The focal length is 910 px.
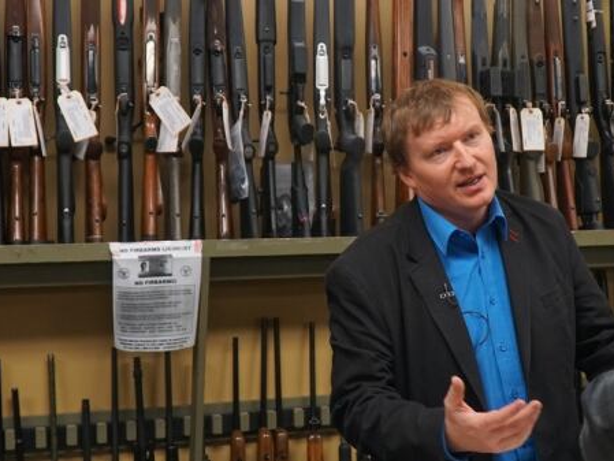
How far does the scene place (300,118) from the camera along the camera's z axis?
9.96 feet

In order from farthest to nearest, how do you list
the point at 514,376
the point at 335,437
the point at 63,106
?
the point at 335,437, the point at 63,106, the point at 514,376

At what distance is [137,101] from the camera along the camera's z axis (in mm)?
3053

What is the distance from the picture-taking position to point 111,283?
2.94 metres

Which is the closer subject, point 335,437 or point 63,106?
point 63,106

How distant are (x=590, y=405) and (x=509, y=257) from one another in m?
0.91

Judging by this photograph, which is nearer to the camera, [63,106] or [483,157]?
[483,157]

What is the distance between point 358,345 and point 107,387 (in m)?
1.73

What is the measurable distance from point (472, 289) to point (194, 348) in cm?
160

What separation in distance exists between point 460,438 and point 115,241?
1.81 m

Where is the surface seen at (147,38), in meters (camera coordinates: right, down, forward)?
(-0.52, -0.62, 2.99)

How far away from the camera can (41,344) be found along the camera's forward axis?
3.18 meters

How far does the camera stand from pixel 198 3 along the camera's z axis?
3.05 meters

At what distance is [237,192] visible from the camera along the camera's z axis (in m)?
2.95

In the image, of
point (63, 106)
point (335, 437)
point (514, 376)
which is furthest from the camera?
point (335, 437)

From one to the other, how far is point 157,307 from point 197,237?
0.28 meters

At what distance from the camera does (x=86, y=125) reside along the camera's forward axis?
9.35 feet

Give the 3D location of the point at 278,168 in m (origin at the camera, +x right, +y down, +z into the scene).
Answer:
(-0.09, -0.20, 3.04)

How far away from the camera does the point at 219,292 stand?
3302 millimetres

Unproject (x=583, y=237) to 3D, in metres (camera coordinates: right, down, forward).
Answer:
(0.96, 0.02, 3.13)

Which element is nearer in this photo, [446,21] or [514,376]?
[514,376]

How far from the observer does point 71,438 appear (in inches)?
123

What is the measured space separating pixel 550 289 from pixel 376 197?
4.85 feet
